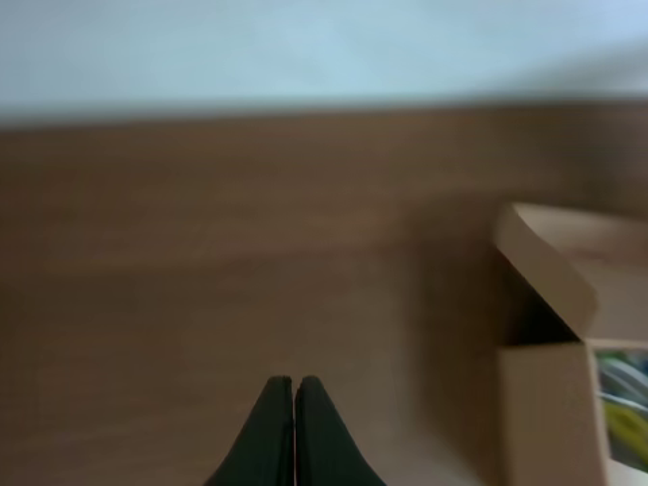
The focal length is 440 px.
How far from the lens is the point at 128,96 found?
0.387 meters

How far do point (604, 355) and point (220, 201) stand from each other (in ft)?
1.139

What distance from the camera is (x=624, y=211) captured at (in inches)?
19.09

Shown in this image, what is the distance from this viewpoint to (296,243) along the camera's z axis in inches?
15.81

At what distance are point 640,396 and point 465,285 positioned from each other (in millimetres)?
159

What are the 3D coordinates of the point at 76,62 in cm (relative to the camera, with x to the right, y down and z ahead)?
(-19.8, -14.4, 33.8)

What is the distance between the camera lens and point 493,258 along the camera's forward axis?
0.437m

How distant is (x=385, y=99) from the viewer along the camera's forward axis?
46.4 centimetres

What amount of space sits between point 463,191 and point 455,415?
8.51 inches

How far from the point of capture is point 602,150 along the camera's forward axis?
1.660 ft

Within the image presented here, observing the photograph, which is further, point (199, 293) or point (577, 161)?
point (577, 161)

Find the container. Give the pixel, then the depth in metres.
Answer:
[552, 392], 0.338 metres

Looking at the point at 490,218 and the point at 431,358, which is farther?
the point at 490,218

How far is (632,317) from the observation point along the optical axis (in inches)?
13.99

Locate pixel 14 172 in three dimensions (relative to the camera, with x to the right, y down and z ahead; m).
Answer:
(-0.273, -0.062, 0.370)

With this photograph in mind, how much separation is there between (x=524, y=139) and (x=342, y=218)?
0.233 m

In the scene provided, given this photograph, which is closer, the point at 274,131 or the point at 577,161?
the point at 274,131

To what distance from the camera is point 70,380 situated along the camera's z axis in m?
0.330
